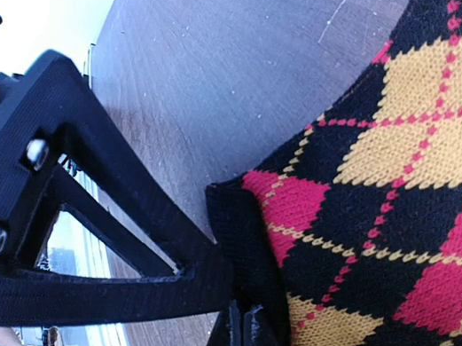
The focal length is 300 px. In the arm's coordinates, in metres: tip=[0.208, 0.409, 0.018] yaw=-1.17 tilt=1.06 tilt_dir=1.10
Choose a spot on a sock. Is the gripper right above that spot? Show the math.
Sock: at (411, 192)
Where the gripper would land: (248, 315)
Error right in the picture ≈ 0.059 m
Error up in the picture ≈ 0.032 m
Picture right, in the arm's axes = (cos(yaw), sin(yaw)) = (cos(-1.17), sin(-1.17)) = (0.390, -0.921)
Picture up, in the arm's axes = (-sin(yaw), cos(yaw)) = (0.921, 0.390)
Move = error right × picture right + error up × picture up = 0.059 × (0.390, -0.921) + 0.032 × (0.921, 0.390) = (0.052, -0.042) m
Goal = tip + move = (0.208, 0.409) + (0.052, -0.042) = (0.260, 0.367) m
Length of the move = √(0.052² + (-0.042)²) = 0.067 m
Lined up (within 0.02 m)? 0.067 ≥ 0.02, so no
